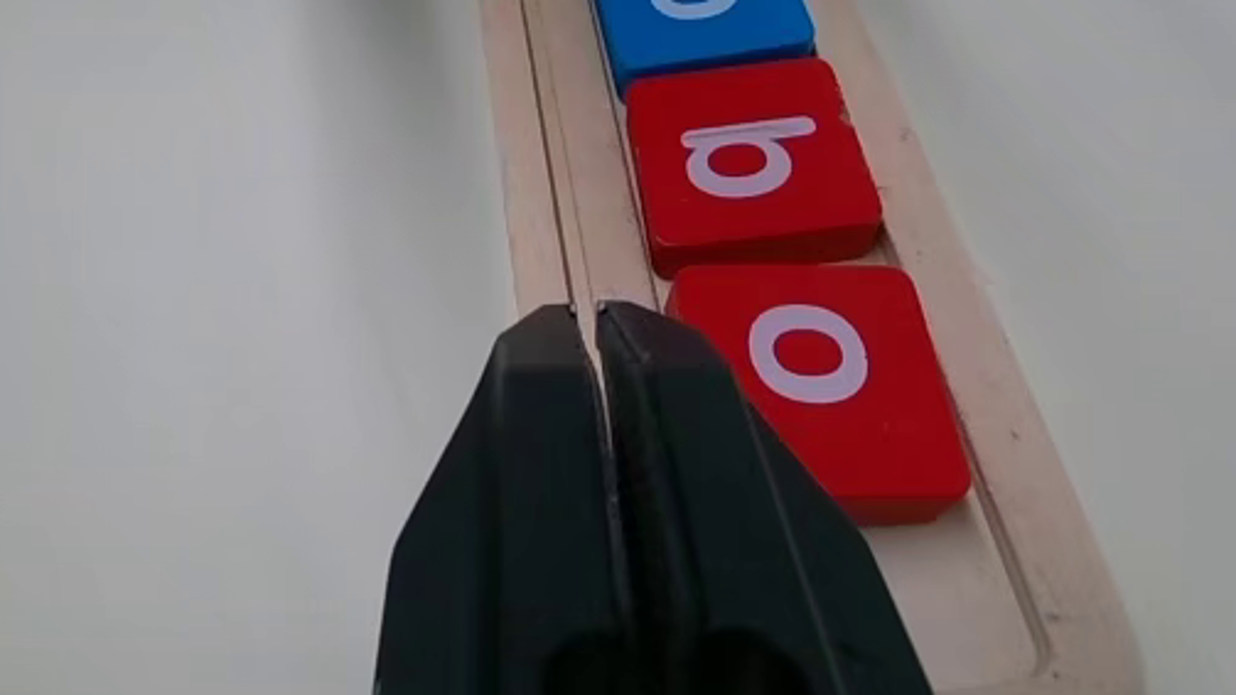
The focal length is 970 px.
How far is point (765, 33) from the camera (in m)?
0.145
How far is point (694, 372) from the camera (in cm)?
7.6
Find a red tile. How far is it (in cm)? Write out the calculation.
Position in the image: (829, 349)
Endpoints: (764, 266), (964, 496)
Span in the image = sqrt((964 - 764)**2 + (496 - 266)**2) = 305 px
Real span ~ 3.4 cm
Distance = focal length * real span / span in the image = 970 * 3.4 / 305 = 10.8 cm
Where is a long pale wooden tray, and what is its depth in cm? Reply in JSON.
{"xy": [1003, 590], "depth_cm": 10.8}
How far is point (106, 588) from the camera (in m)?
0.126
